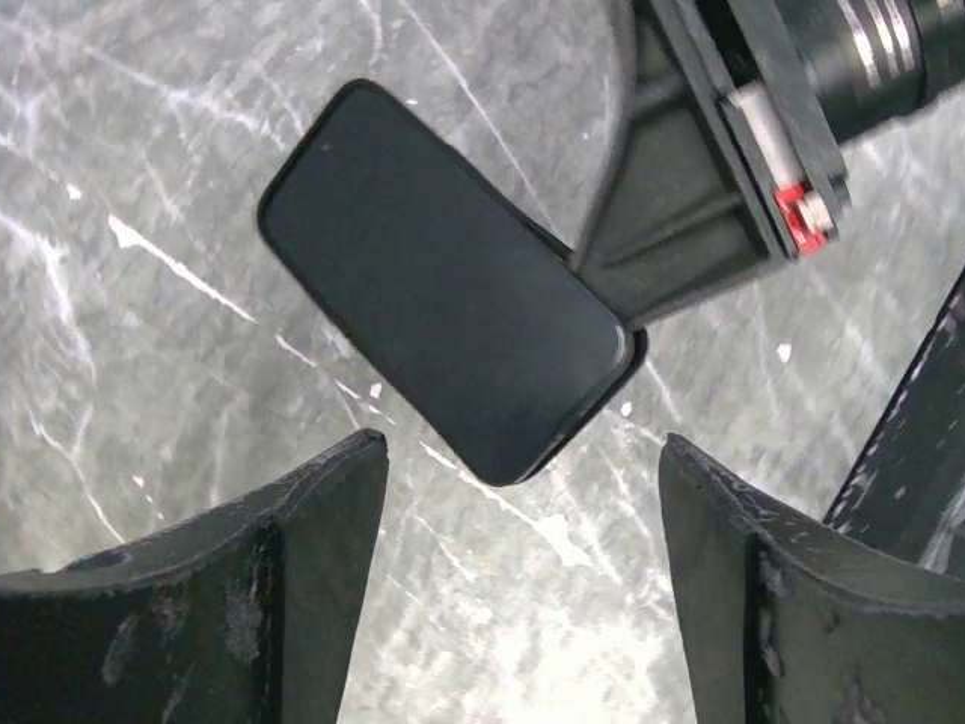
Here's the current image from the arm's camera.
Side to side, the width of the phone is about 2.9 inches.
The scene depth at the phone is 8.9 inches.
